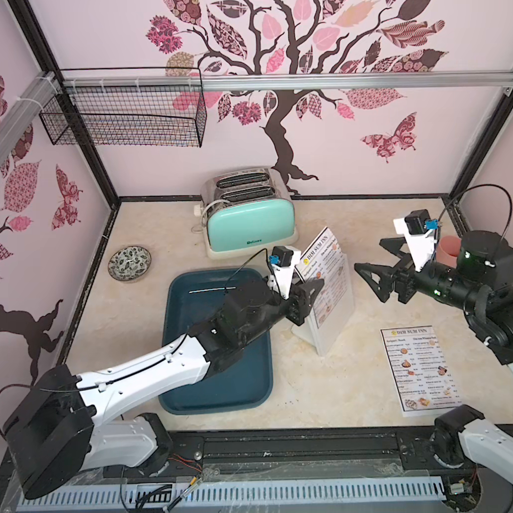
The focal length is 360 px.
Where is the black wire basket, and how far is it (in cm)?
(114, 108), 97.1 cm
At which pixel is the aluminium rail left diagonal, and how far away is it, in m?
(11, 133), 0.740 m
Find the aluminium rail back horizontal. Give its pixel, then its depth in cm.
(183, 77), 94.1 cm
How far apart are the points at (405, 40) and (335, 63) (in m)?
0.175
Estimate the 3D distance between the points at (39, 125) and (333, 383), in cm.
91.4
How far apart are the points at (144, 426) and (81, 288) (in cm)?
58.0
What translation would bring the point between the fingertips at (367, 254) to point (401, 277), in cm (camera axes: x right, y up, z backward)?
2.7, -3.0, 9.7
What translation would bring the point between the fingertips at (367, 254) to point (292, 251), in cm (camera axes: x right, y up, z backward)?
-13.9, 0.7, 1.9
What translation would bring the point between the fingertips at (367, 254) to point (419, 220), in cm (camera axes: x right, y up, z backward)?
4.5, 5.8, 12.3
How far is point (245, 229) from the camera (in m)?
0.989
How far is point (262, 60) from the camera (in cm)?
92.5
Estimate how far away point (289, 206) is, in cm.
99.7
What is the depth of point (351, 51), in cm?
91.1
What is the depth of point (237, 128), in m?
1.083
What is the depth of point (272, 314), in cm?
64.0
